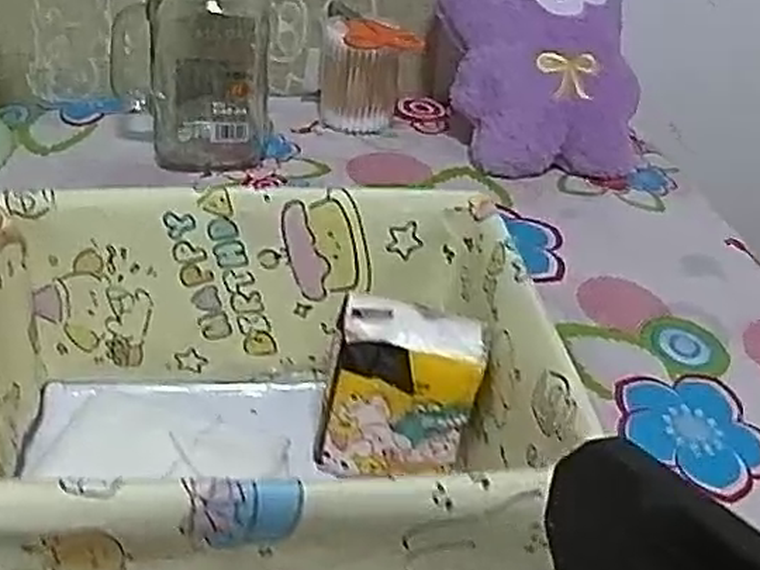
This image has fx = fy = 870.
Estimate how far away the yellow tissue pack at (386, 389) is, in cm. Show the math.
Real size ≈ 4.8 cm
Opposite edges: (332, 379), (473, 406)
Apparent size = sqrt((473 - 332)^2 + (406 - 379)^2) = 144 px
Distance = focal length * real size / apparent size = 870 * 4.8 / 144 = 29.0 cm
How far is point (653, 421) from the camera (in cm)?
37.2
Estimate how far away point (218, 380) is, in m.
0.359
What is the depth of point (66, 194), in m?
0.317
